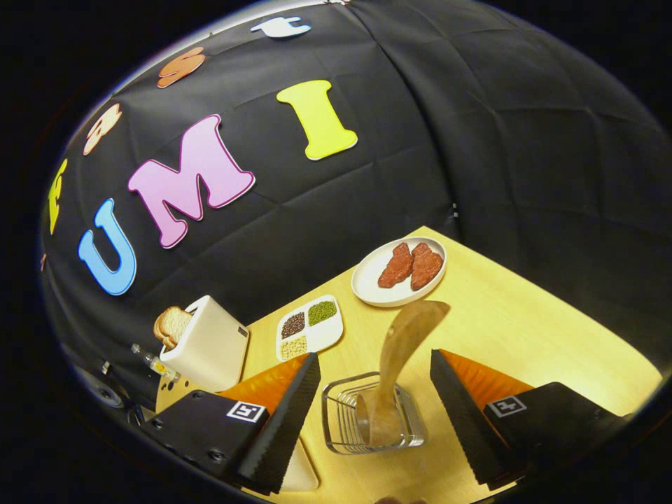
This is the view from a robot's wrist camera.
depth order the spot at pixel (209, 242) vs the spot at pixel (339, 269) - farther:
the spot at pixel (339, 269)
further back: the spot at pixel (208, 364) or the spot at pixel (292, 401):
the spot at pixel (208, 364)
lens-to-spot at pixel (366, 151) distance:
62.5 centimeters
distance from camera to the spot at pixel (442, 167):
70.7 centimeters
